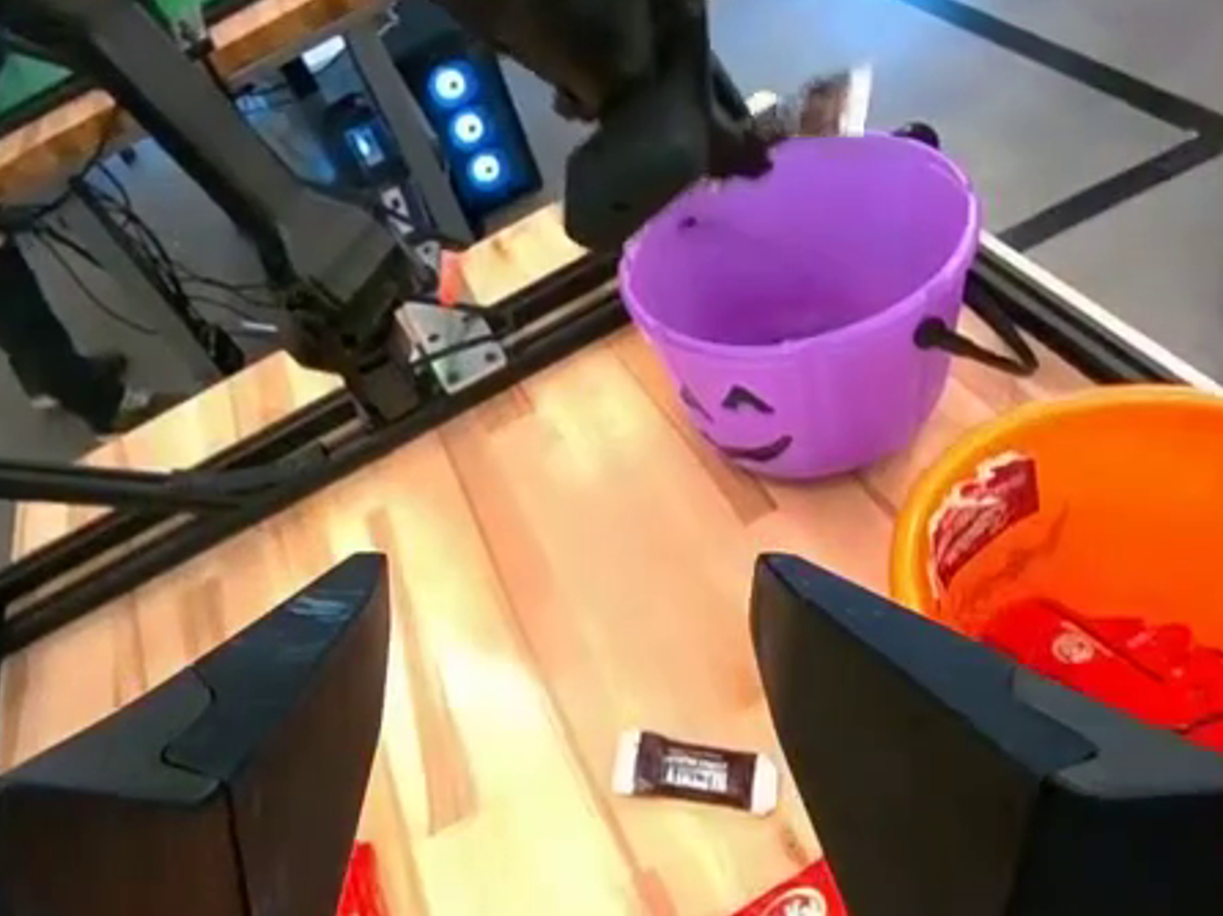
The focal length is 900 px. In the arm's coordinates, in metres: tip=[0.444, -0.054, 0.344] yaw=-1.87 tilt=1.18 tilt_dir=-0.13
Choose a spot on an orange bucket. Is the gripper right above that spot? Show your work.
Orange bucket: pixel (1133, 593)
Spot straight below the gripper: below the picture
Offset right in the picture ≈ 0.160 m
Offset up in the picture ≈ 0.166 m
Picture right, in the arm's axes = (cos(yaw), sin(yaw)) = (cos(-1.87), sin(-1.87)) = (-0.295, -0.956)
Picture up, in the arm's axes = (-sin(yaw), cos(yaw)) = (0.956, -0.295)
Move = offset right × picture right + offset up × picture up = 0.160 × (-0.295, -0.956) + 0.166 × (0.956, -0.295) = (0.111, -0.202) m
Target = tip + move = (0.444, -0.054) + (0.111, -0.202) = (0.555, -0.256) m
Distance to move = √(0.111² + (-0.202)²) = 0.230 m
Lined up (within 0.02 m)? 0.230 ≥ 0.02, so no
